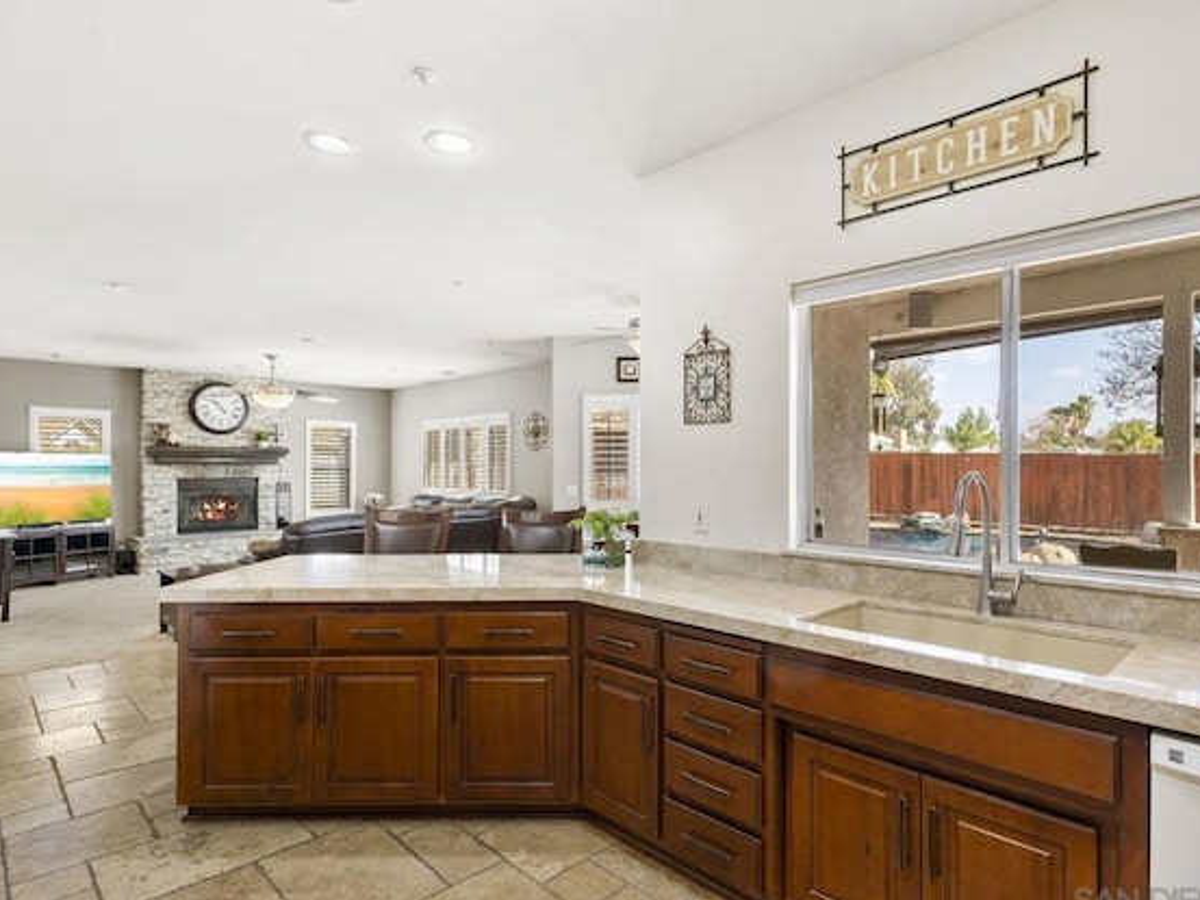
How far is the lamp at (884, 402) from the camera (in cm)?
275.8
